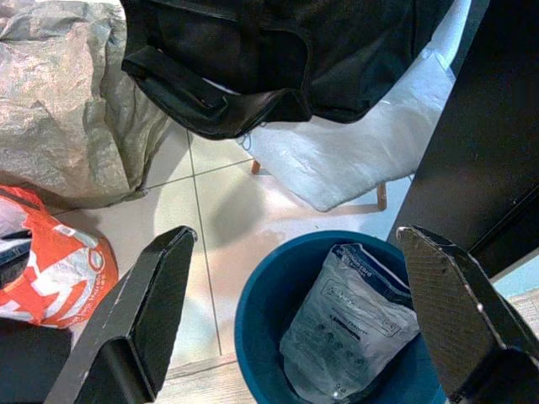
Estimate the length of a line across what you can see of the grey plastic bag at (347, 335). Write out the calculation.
True span: about 18.4 cm
Endpoints: (304, 298), (384, 367)
Span in the image = sqrt((384 - 304)^2 + (367 - 298)^2) = 106 px
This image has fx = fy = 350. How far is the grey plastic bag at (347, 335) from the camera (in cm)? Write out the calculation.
Distance from the camera = focal length * true span / span in the image = 350 * 18.4 / 106 = 60.8 cm
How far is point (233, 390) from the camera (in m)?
0.711
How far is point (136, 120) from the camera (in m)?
0.930
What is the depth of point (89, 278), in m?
0.752
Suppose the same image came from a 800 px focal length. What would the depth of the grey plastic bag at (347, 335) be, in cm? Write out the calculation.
Distance from the camera = focal length * true span / span in the image = 800 * 18.4 / 106 = 138.9 cm
